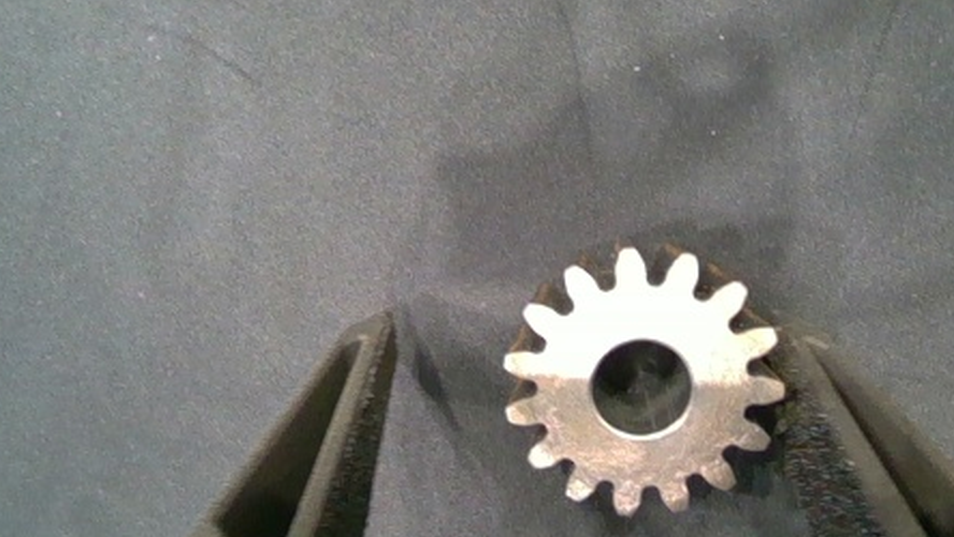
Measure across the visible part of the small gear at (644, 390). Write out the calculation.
Real span ≈ 3.9 cm
Edges: (633, 247), (653, 487)
Span in the image = √((653 − 633)² + (487 − 247)²) = 241 px
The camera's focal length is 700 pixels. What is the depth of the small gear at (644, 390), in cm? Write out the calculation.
Depth = focal length × real span / span in the image = 700 × 3.9 / 241 = 11.3 cm
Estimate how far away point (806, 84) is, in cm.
11.6
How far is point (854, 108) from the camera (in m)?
0.116
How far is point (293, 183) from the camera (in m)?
0.128
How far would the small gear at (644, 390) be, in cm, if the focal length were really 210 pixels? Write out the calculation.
Depth = focal length × real span / span in the image = 210 × 3.9 / 241 = 3.4 cm
